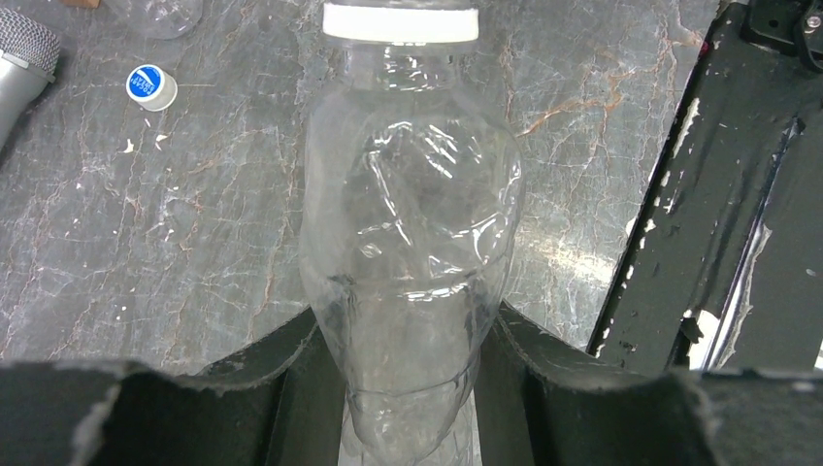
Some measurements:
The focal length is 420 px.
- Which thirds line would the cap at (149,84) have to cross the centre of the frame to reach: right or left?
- Right
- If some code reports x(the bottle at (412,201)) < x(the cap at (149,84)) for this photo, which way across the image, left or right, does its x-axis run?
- Left
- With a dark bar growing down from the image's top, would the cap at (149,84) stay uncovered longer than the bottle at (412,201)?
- No
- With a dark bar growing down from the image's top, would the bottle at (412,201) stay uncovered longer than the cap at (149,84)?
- Yes
